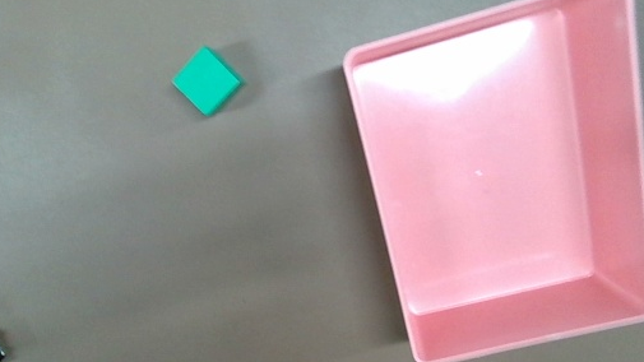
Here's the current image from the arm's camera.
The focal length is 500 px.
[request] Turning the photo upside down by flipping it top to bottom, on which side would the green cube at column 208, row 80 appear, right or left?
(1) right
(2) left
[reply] (2)
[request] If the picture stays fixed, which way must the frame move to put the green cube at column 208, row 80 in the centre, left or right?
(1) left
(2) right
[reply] (1)
